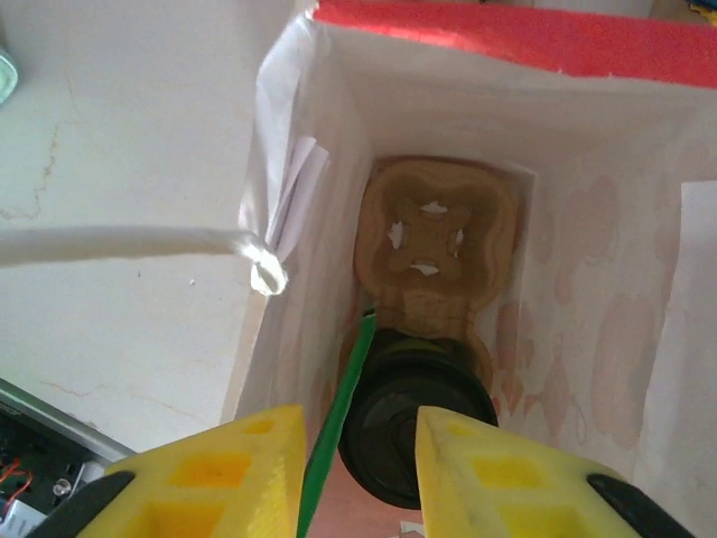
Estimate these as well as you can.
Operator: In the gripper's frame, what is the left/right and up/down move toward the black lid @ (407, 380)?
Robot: right by 2 centimeters, down by 8 centimeters
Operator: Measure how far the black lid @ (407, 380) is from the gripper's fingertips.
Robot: 14 centimeters
